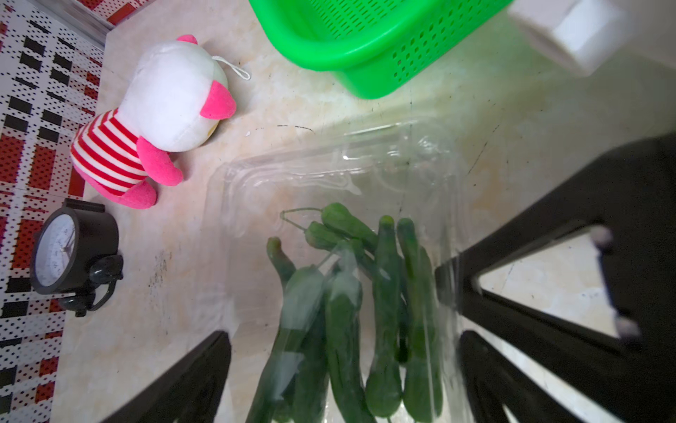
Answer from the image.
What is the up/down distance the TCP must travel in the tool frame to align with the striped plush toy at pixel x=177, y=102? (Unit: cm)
7.1 up
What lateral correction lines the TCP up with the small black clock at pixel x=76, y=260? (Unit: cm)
32.4 left
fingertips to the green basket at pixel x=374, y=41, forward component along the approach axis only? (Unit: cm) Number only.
9.3
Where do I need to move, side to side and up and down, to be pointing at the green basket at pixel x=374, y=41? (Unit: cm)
1.8 right, 10.6 up
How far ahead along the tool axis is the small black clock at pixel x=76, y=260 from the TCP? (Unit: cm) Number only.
16.9
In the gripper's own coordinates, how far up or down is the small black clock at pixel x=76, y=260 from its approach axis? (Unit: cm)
9.5 down
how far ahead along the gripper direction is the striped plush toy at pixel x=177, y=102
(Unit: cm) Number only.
19.1
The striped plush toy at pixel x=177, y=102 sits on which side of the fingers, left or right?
left
